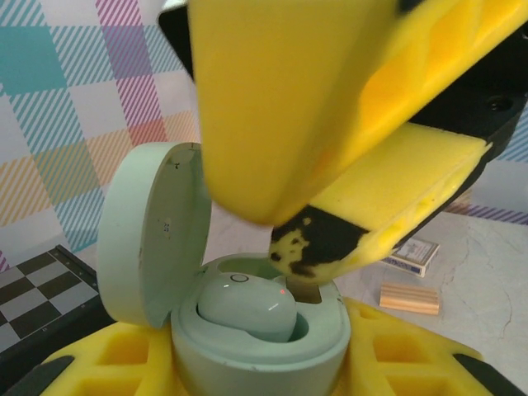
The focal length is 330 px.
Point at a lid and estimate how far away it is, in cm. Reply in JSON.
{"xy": [166, 239], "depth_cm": 7.5}
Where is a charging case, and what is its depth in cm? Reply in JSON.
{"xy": [153, 278], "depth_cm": 6.6}
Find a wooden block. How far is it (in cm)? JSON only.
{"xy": [413, 299], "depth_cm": 35.7}
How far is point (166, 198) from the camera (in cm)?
7.4
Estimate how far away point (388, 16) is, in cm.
3.5
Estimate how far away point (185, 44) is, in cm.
13.0
